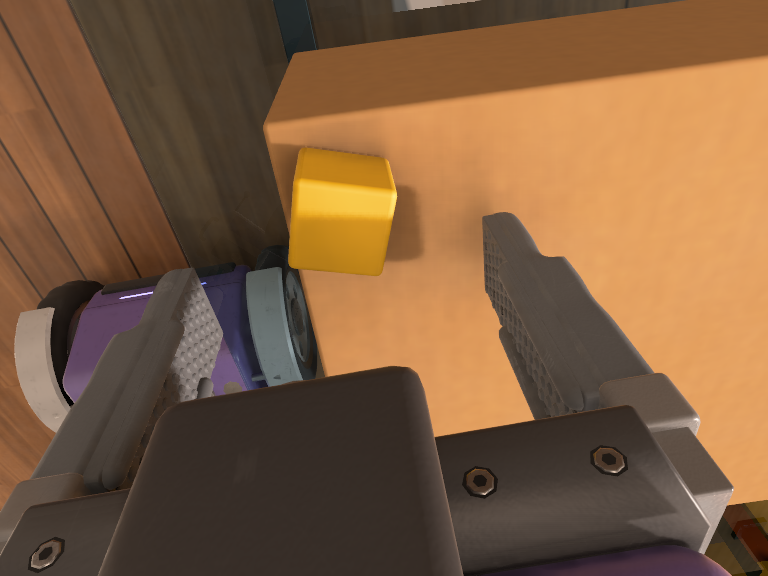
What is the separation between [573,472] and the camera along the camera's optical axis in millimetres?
65

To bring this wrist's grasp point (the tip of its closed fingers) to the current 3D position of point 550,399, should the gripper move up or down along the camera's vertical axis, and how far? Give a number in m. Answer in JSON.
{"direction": "down", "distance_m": 0.029}

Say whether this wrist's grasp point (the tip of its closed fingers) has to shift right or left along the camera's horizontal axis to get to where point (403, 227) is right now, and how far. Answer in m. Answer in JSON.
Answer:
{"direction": "right", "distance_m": 0.019}

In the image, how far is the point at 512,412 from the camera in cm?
22.7

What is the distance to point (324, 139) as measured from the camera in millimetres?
147

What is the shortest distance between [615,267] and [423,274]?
0.07m

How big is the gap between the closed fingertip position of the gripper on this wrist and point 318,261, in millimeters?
20

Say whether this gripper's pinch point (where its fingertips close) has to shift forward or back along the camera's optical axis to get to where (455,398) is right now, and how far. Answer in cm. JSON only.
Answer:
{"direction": "forward", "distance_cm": 6.0}

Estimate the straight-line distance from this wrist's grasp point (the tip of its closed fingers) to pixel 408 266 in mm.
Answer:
28

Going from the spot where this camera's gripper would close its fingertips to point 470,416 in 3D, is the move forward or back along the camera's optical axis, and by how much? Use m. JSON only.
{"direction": "forward", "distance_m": 0.068}

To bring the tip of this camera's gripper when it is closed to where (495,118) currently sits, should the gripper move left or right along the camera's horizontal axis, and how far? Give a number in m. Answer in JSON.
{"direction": "right", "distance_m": 0.047}

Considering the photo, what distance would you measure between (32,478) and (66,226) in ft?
4.06

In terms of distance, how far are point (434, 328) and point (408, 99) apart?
0.288ft

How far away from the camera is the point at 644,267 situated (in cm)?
18.5

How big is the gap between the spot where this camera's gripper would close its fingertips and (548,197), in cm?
7.4

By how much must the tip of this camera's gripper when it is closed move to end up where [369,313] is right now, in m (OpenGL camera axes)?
(0.007, -0.013, -0.028)

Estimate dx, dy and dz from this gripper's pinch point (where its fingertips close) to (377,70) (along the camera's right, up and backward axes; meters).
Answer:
(0.010, 0.082, -0.031)

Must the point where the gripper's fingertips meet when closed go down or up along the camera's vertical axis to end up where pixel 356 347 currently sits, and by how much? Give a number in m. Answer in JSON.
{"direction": "down", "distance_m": 0.028}

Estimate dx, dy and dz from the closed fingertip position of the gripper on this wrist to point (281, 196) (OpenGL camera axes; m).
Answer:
(-0.021, 0.026, 0.001)

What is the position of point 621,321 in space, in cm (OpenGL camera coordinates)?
(9.8, -1.4, -20.0)
